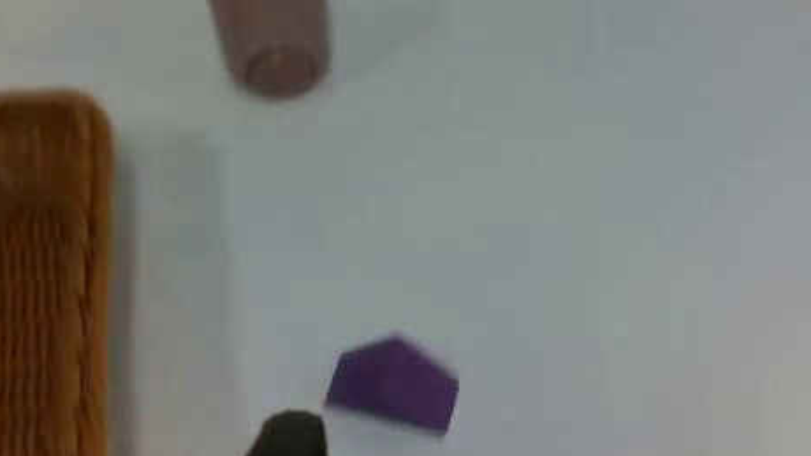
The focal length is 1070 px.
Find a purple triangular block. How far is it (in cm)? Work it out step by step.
Location: (394, 382)
Edges: (337, 365), (456, 396)
Apparent span = √((456 - 337)² + (396 - 365)²) = 123 px
Physical span ≈ 5.7 cm
Distance = focal length · physical span / apparent span = 1070 · 5.7 / 123 = 49.6 cm
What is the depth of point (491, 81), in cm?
63.1
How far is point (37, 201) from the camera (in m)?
0.571
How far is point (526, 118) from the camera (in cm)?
60.9
